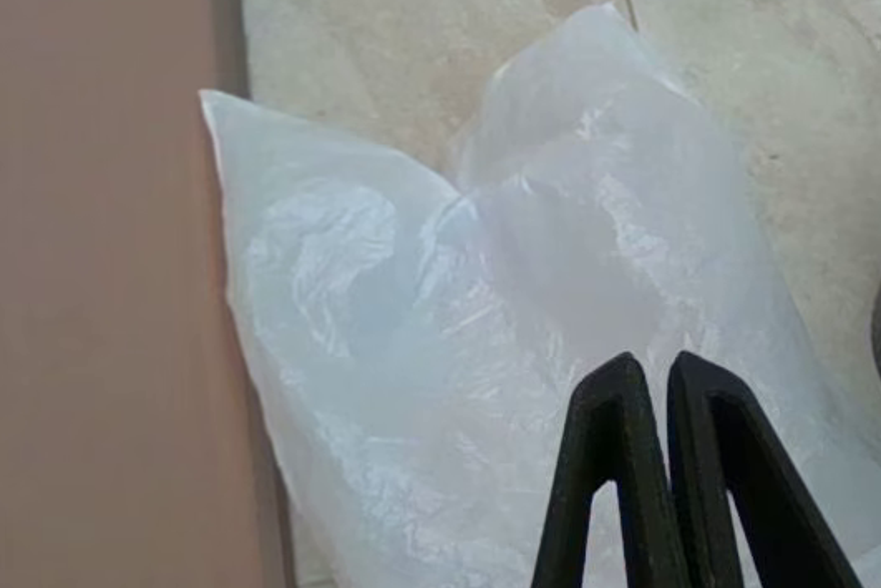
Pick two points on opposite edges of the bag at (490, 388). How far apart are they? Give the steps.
Actual size ≈ 31.2 cm
Edge pixels: (277, 455), (789, 296)
Apparent size = √((789 - 277)² + (455 - 296)²) = 536 px
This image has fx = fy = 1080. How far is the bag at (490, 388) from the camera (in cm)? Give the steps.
Distance = focal length × actual size / apparent size = 1080 × 31.2 / 536 = 62.9 cm
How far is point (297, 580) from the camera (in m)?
0.71
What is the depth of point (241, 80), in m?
0.78
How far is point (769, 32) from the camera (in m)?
0.80
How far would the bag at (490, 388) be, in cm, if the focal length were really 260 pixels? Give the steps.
Distance = focal length × actual size / apparent size = 260 × 31.2 / 536 = 15.1 cm
